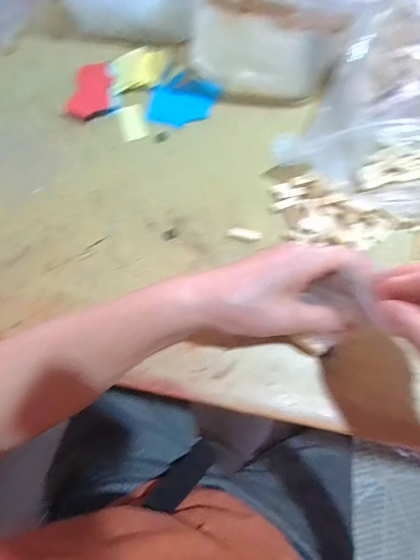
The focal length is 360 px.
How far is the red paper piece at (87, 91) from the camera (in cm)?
40.7
